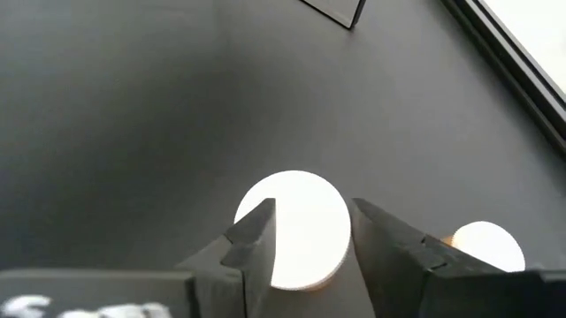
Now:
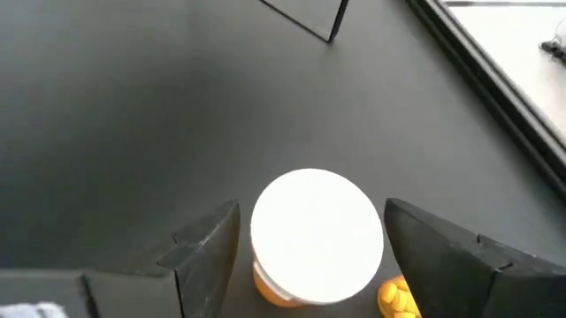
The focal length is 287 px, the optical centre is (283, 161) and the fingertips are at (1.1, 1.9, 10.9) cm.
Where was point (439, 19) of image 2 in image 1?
[463, 1]
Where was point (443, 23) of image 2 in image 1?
[467, 4]
